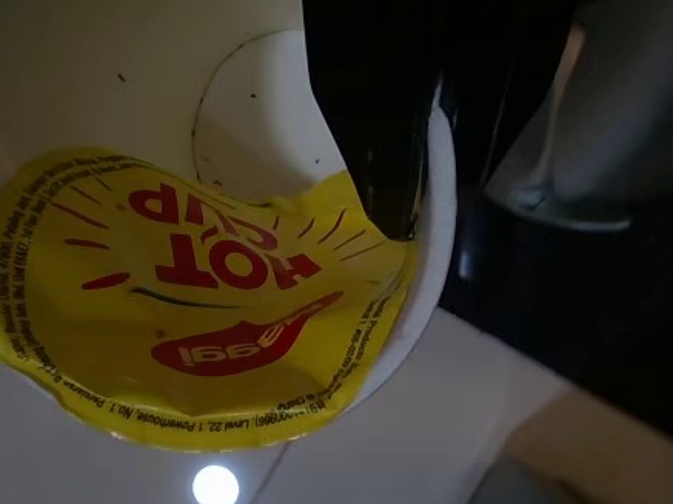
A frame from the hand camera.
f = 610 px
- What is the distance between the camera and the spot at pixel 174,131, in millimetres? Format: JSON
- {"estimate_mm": 167}
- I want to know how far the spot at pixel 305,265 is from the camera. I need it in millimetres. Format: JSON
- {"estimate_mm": 137}
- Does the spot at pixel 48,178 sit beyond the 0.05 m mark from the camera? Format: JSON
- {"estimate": true}
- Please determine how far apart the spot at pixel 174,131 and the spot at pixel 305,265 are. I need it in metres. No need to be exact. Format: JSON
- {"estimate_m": 0.06}
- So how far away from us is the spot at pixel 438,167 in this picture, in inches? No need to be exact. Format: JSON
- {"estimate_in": 3}
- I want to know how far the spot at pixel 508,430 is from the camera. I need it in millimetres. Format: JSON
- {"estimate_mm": 623}
